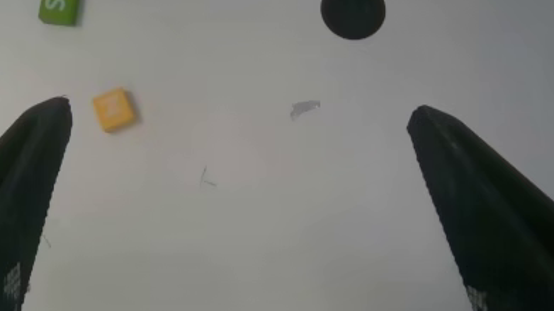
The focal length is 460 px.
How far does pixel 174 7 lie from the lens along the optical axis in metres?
0.408

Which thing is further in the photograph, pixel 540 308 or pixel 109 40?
pixel 109 40

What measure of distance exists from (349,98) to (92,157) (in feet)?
0.765

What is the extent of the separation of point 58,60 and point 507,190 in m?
0.386

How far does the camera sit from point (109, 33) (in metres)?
0.397

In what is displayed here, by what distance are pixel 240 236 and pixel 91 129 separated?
6.33 inches

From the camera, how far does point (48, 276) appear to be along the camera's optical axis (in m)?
0.369

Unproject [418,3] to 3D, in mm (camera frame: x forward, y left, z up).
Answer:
(442, -128, 140)

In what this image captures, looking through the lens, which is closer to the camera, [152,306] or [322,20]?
[152,306]

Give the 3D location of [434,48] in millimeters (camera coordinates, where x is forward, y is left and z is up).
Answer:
(439, -140, 97)

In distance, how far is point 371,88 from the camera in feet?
1.401

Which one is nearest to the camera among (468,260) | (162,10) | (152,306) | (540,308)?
(540,308)

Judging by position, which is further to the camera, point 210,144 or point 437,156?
point 210,144

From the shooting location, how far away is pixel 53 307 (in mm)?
368

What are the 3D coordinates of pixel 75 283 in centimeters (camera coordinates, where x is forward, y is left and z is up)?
(37.2, 17.0, -10.9)

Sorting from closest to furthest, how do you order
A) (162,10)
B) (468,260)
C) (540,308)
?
(540,308), (468,260), (162,10)

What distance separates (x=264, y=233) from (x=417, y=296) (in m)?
0.138

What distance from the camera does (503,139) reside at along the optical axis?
44.1 centimetres

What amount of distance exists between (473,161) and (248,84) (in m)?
0.319

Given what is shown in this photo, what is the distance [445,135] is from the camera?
0.114 m

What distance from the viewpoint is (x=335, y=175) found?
1.360 ft

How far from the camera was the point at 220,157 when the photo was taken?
0.401 meters

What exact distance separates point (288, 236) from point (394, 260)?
0.303ft
